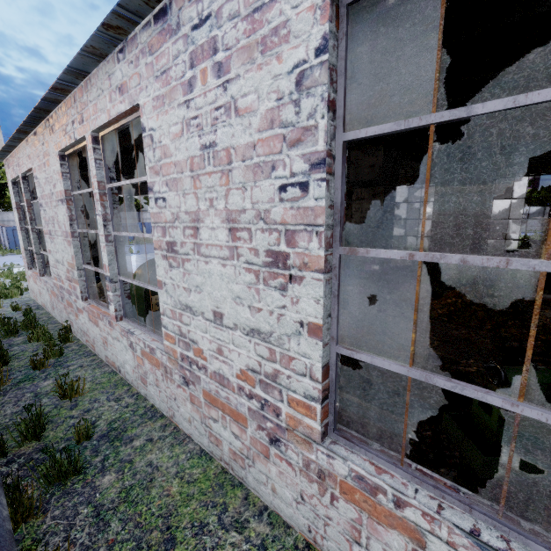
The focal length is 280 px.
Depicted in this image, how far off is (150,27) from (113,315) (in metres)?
4.29

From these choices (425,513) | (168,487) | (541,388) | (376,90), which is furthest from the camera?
(376,90)

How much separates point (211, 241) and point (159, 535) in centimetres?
285

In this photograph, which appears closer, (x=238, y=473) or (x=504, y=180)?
(x=238, y=473)

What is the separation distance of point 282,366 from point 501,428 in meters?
1.97

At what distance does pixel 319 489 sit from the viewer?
2414 mm

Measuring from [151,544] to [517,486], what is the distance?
10.8 feet

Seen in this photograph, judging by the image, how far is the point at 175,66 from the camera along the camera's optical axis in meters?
2.75

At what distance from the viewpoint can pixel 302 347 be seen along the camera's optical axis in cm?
227

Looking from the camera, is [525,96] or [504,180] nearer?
[525,96]

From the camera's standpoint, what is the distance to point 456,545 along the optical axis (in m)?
1.72

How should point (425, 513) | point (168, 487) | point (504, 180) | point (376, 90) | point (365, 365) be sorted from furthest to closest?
point (504, 180), point (365, 365), point (376, 90), point (168, 487), point (425, 513)

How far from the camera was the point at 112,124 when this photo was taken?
4079 millimetres

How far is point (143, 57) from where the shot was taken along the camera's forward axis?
3.09 m

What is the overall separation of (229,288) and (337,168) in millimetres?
1483

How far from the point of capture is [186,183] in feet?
9.67

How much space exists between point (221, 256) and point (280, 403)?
1.48 metres

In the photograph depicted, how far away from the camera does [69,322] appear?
24.3ft

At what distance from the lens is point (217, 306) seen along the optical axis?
295 centimetres

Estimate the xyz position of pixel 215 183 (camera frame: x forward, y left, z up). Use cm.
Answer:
(264, 56, 87)

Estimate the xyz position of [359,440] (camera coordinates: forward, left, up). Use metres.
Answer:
(2.34, -0.70, -1.37)

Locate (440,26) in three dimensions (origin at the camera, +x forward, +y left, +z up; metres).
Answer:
(2.75, -1.64, 2.46)

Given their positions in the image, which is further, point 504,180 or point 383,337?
point 504,180
